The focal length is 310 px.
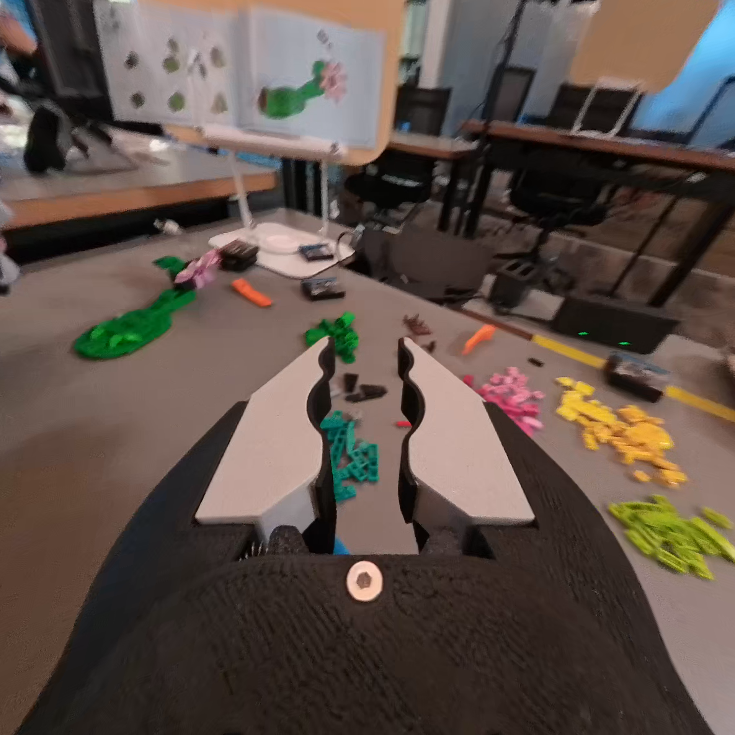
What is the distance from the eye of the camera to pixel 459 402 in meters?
0.09

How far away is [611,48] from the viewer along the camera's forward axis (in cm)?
101.1

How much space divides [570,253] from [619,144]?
1.99 metres

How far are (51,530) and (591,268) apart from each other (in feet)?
10.97

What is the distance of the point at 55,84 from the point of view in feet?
3.65

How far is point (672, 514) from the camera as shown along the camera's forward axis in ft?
0.77

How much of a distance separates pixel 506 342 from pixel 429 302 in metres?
0.13

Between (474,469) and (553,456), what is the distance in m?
0.25

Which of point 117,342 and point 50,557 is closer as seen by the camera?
point 50,557

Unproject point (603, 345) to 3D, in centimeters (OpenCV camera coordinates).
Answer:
(32.5, -3.1, 42.6)

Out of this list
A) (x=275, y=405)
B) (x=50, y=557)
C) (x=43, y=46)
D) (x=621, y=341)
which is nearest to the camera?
(x=275, y=405)

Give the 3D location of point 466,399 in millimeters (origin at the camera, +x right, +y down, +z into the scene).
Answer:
(31, 10, 95)

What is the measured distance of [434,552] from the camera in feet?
0.19

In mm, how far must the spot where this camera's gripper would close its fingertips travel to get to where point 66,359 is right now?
334

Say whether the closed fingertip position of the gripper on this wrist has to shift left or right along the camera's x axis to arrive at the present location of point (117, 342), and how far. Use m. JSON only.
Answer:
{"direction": "left", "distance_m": 0.258}

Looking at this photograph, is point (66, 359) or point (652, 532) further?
point (66, 359)

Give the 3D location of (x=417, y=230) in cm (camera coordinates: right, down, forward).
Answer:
(9.0, -24.8, 55.7)

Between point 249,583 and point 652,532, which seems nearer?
point 249,583

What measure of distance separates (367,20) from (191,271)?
389mm

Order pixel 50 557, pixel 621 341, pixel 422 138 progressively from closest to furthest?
pixel 50 557
pixel 621 341
pixel 422 138

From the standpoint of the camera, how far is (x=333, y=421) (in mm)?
267

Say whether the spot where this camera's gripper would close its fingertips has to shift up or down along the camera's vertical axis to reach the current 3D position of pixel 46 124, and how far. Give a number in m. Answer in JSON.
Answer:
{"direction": "up", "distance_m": 0.380}

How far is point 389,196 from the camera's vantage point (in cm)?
220.3

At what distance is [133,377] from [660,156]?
1.66 m

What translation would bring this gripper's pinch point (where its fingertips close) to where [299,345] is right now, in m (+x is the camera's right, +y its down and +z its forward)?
(-0.079, -0.012, 0.205)

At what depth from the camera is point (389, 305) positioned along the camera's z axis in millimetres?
449

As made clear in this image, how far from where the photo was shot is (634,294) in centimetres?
228.9
